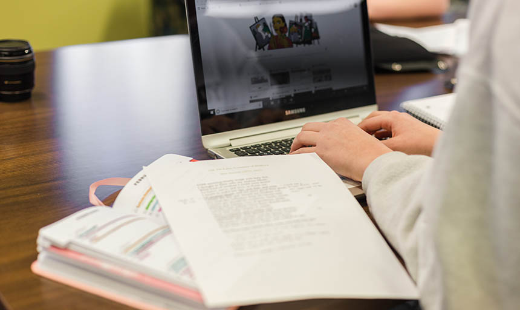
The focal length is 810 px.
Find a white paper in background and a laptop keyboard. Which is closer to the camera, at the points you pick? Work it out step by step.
White paper in background: at (436, 36), depth ~ 168.7 cm
Laptop keyboard: at (265, 148), depth ~ 107.3 cm
Compare the depths: 107.3 < 168.7
Closer to the camera: laptop keyboard
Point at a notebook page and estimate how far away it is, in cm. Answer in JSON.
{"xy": [275, 231], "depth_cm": 82.5}
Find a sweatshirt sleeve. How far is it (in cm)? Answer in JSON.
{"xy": [396, 200], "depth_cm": 85.0}
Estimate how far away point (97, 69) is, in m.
1.406
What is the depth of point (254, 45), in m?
1.098
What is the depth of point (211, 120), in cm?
107.3
